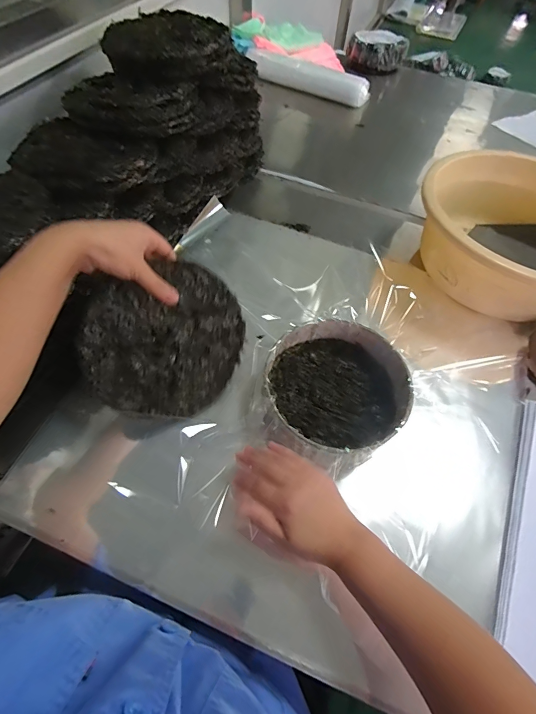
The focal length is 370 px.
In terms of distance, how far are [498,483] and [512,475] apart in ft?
0.08

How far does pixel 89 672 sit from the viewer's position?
0.27 metres

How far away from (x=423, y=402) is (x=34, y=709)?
51.5 cm

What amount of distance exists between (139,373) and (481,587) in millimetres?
471

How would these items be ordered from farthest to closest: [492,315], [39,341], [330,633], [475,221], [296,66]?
1. [296,66]
2. [475,221]
3. [492,315]
4. [330,633]
5. [39,341]

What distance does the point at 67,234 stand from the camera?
1.165 feet

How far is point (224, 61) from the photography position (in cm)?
59.4

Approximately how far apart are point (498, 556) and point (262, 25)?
1.53 metres

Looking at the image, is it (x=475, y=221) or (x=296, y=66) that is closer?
(x=475, y=221)

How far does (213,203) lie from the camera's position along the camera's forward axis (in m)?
0.71

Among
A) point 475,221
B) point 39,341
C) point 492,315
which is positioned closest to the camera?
point 39,341

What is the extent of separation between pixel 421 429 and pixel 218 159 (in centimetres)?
58.1

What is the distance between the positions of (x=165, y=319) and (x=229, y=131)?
435mm

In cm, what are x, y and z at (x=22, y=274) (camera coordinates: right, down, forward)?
(-22.6, -7.6, 34.1)

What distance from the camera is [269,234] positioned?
73.0 cm

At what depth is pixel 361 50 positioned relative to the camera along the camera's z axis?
46.09 inches

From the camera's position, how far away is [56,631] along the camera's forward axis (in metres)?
0.27

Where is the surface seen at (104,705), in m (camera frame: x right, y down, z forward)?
(-0.102, 0.218, 0.232)

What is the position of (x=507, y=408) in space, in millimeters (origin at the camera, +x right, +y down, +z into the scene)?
(355, 76, 549)

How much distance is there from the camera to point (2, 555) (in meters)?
0.97

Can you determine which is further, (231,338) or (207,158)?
(207,158)

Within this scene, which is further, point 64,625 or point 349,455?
point 349,455

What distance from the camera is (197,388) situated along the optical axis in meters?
0.50
